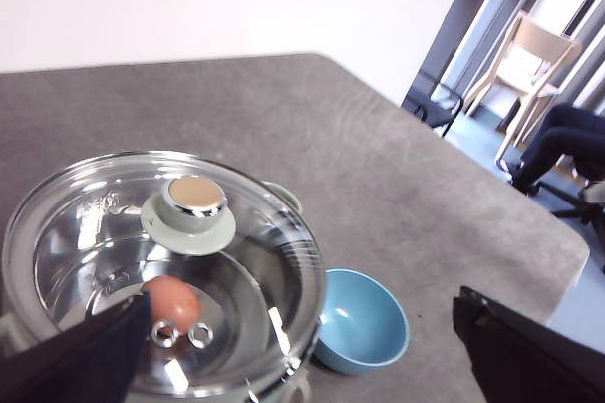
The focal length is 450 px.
Suppose the picture is rotated 360 degrees. Which side of the gripper would the brown egg at [175, 303] then be on, left or right? Answer: left
A crop window starts centred on the image; to move it farther from the lid at [121, 220], should it slide left or right? Answer: right
